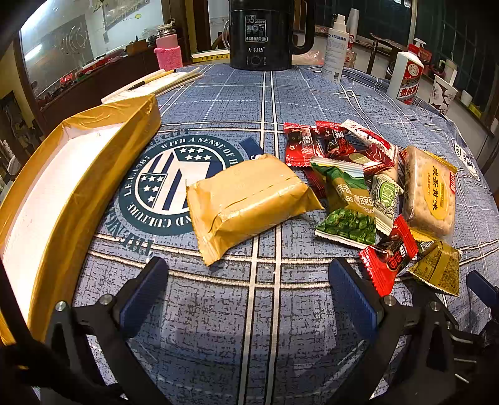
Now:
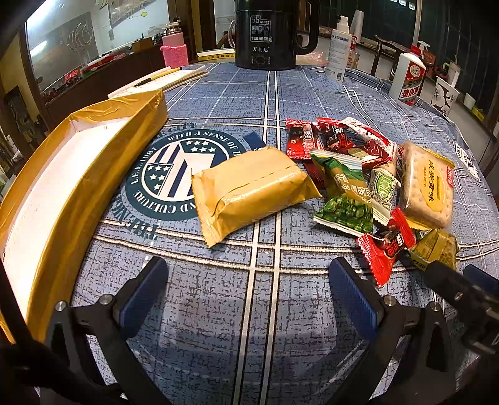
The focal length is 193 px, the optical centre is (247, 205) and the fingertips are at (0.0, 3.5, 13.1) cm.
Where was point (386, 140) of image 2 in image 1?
[387, 144]
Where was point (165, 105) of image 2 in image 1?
[158, 110]
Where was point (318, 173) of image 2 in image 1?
[319, 181]
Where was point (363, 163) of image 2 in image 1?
[365, 169]
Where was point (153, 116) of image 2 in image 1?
[146, 123]
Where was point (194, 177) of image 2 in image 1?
[189, 188]
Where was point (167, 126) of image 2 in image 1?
[161, 133]
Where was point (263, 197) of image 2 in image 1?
[262, 212]
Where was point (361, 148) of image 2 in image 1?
[363, 153]
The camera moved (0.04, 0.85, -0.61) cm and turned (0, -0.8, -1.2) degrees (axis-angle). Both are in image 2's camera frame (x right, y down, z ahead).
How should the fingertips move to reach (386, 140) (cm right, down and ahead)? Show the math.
Same point in image 1: (387, 144)
Lens distortion: too large to triangulate
Estimated depth ≈ 16.2 cm
Right of the camera ≈ 15.3 cm
Down from the camera ≈ -7.2 cm
Offset = (right, down, depth) - fingertips = (15.3, -7.2, 16.2) - (0.0, 3.5, 13.1) = (15.3, -10.7, 3.1) cm
Between the fingers? no
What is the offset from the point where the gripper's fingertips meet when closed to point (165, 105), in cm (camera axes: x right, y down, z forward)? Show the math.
Same point in image 1: (158, 110)
Lens distortion: too large to triangulate
Estimated depth ≈ 20.1 cm
Right of the camera ≈ -10.3 cm
Down from the camera ≈ -12.6 cm
Offset = (right, down, depth) - fingertips = (-10.3, -12.6, 20.1) - (0.0, 3.5, 13.1) = (-10.3, -16.1, 7.0) cm
Between the fingers? no
